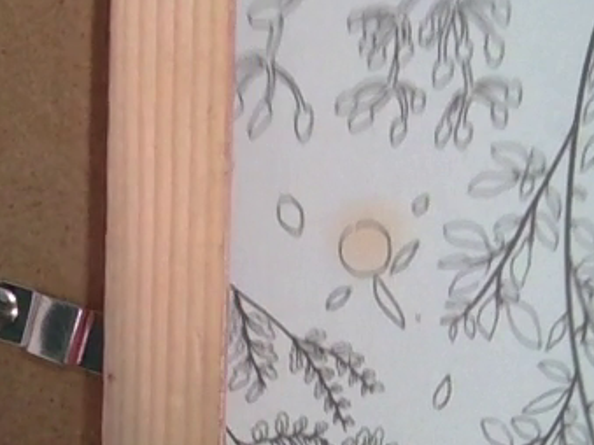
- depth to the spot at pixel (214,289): 95 mm
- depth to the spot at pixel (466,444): 135 mm
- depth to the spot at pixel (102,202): 116 mm
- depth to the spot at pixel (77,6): 117 mm
